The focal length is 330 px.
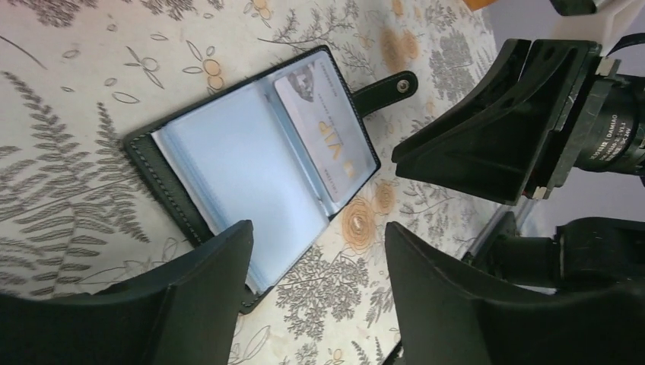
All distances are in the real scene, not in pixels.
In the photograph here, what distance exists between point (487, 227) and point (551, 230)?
34.7 cm

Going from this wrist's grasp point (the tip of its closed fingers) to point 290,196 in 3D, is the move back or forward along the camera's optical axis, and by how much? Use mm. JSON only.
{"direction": "forward", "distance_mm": 43}

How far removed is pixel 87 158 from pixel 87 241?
0.107 ft

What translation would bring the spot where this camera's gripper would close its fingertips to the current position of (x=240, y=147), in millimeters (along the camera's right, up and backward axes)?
(-41, 38, -20)

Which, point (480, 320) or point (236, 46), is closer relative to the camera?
point (480, 320)

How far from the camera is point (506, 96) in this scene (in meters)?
0.202

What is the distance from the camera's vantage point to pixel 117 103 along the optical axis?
13.8cm

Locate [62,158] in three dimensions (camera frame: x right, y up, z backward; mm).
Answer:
(-100, 10, -123)

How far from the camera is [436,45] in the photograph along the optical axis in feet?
1.272

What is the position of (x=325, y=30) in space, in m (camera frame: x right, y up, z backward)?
(0.001, 0.116, -0.242)

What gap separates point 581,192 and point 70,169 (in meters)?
0.774

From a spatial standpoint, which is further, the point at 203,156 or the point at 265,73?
the point at 265,73

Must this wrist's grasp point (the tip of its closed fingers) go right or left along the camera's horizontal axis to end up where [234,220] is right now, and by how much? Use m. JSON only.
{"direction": "left", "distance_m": 0.042}

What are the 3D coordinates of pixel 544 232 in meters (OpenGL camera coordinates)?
(0.460, -0.097, -0.675)

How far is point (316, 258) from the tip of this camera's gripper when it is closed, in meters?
0.069

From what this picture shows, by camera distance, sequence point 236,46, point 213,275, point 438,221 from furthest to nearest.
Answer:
1. point 438,221
2. point 236,46
3. point 213,275

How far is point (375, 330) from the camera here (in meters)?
0.247

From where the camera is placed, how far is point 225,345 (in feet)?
0.356

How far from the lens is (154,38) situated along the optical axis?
15.2 centimetres

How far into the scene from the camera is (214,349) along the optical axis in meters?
0.098

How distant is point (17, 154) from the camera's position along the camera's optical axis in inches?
4.50

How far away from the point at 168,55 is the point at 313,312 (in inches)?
6.51

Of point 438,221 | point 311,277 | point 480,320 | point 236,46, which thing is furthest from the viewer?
point 438,221

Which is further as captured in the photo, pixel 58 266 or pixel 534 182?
pixel 534 182

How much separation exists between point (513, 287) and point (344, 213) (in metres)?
0.161

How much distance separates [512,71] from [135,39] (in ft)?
0.764

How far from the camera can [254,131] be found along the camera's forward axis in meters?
0.178
